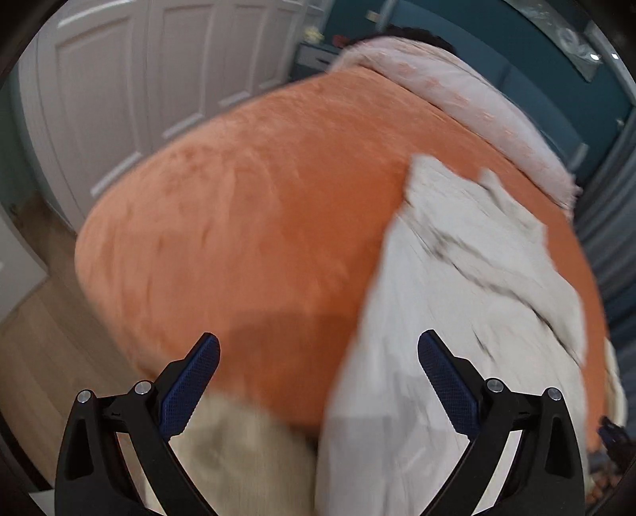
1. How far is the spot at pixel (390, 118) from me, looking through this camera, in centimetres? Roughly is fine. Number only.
55
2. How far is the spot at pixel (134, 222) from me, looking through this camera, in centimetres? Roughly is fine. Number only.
20
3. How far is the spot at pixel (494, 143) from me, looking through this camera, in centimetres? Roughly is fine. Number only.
91
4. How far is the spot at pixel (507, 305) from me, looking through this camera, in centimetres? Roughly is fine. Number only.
26
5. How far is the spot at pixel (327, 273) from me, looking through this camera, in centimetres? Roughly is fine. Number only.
24
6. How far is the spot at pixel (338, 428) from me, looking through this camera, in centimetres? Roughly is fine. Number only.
15
